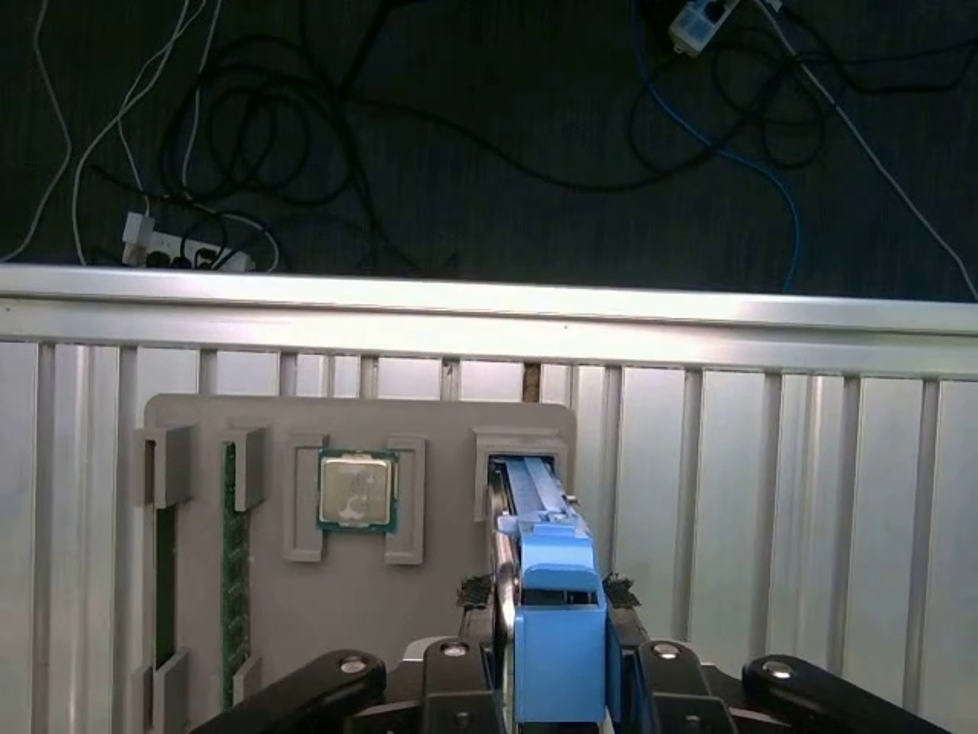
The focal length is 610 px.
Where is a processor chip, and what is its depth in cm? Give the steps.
Position in the image: (358, 480)
Edges: (356, 529), (359, 451)
Apparent span = √((359 - 356)² + (529 - 451)²) = 78 px
Real span ≈ 3.6 cm
Depth = focal length · real span / apparent span = 610 · 3.6 / 78 = 28.2 cm
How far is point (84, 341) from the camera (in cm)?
29.5
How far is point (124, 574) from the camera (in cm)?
29.7
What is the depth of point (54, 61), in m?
1.123
